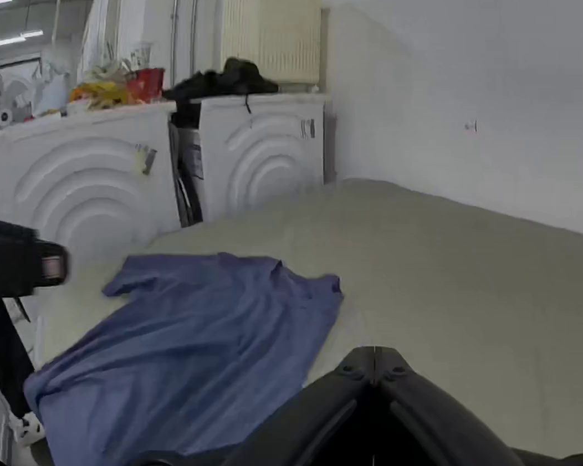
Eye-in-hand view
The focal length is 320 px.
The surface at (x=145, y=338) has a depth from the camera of 44.3 cm.
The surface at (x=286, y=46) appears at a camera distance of 110.5 cm.
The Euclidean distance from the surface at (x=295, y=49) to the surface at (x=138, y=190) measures 80.7 cm.
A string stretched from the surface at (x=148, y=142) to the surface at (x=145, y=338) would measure 57.7 cm.
